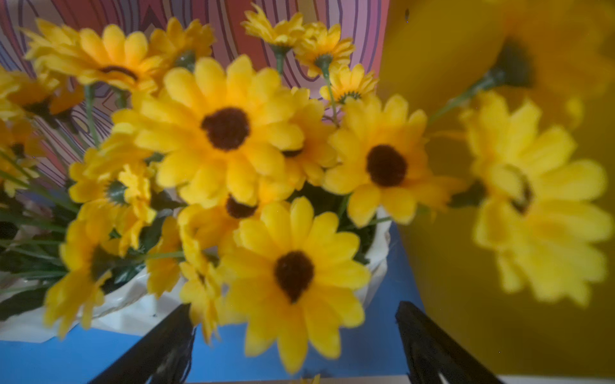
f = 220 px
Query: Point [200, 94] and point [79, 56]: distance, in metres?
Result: 0.069 m
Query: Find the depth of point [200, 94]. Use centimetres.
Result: 6.6 cm
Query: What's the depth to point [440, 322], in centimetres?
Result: 13.4 cm
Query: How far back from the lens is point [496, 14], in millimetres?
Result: 72 mm
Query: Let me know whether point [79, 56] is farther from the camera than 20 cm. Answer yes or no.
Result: no
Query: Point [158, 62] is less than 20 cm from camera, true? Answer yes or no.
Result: yes
